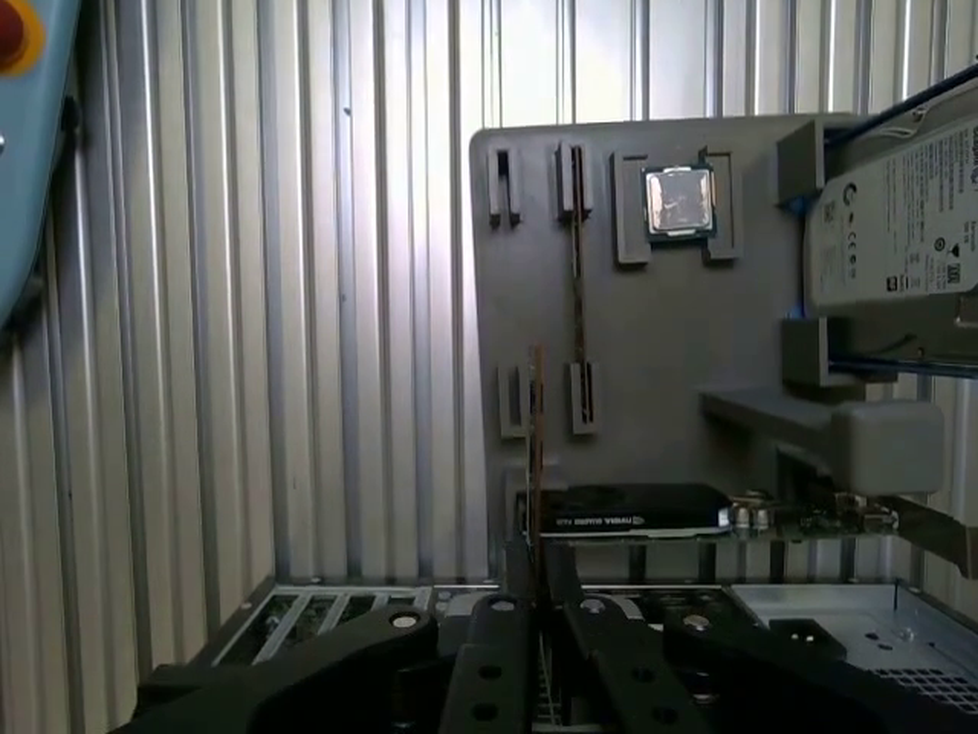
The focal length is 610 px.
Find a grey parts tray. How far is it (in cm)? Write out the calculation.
Position in the image: (680, 320)
Opposite edges: (480, 336), (778, 323)
Span in the image = √((778 - 480)² + (336 - 323)²) = 298 px
Actual span ≈ 15.7 cm
Depth = focal length × actual span / span in the image = 610 × 15.7 / 298 = 32.1 cm
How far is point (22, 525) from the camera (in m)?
0.328
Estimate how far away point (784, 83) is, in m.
0.315
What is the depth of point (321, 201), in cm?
31.8
